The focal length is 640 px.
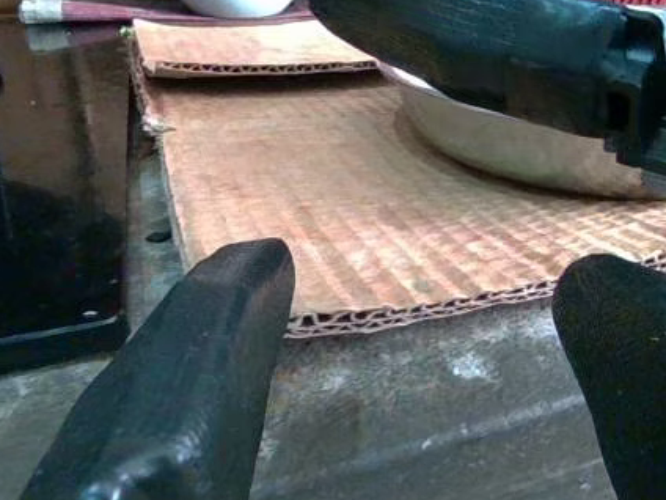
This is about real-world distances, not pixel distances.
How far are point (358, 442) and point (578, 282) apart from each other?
0.052 metres

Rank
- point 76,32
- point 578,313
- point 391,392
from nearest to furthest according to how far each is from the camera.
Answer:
point 578,313
point 391,392
point 76,32

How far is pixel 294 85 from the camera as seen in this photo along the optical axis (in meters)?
0.313

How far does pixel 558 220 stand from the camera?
17.8 centimetres

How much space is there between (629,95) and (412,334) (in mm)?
68

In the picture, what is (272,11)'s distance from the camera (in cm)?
51.2

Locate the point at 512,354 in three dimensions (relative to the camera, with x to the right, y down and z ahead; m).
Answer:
(0.039, 0.023, 0.139)

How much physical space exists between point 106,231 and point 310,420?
89mm

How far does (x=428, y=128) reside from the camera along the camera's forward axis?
0.222 m

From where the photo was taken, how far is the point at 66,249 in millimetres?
175

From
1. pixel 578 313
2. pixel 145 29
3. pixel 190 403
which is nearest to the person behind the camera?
pixel 190 403

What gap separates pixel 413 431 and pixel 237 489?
5.9 centimetres

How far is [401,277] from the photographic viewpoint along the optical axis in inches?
5.86

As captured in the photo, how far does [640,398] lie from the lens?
7.5 cm

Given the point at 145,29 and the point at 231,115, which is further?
the point at 145,29

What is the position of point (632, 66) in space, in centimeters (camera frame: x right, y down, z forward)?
(4.9, -3.0, 10.0)

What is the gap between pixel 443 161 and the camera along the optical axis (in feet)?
0.731

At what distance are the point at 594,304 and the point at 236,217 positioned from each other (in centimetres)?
11.2

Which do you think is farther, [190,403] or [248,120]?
[248,120]

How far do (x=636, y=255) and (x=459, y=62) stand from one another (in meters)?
0.076

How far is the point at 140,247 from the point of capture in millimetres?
186

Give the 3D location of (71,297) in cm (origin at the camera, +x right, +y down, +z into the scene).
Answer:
(-6.0, 1.1, 15.3)

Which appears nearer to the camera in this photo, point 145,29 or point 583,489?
point 583,489
